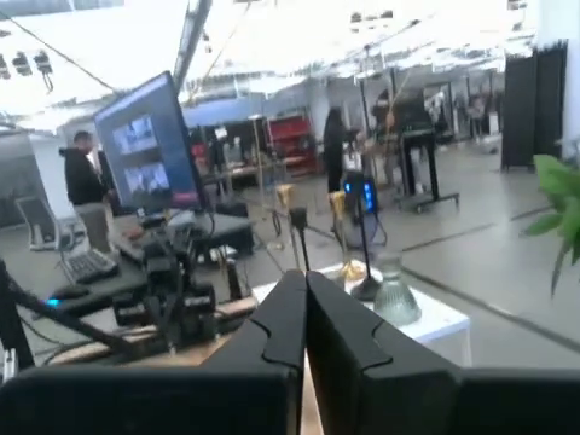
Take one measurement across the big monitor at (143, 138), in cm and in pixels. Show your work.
Physical size ≈ 40.6 cm
Edges: (131, 92), (163, 208)
Size in pixels = sqrt((163 - 131)^2 + (208 - 92)^2) = 120 px
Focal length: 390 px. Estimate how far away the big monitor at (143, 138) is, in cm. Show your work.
Depth = focal length * physical size / size in pixels = 390 * 40.6 / 120 = 131.9 cm
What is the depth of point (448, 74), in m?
4.968
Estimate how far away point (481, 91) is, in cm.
505.8
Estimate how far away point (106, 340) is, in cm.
86.6
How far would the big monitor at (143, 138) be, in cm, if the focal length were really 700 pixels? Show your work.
Depth = focal length * physical size / size in pixels = 700 * 40.6 / 120 = 236.8 cm
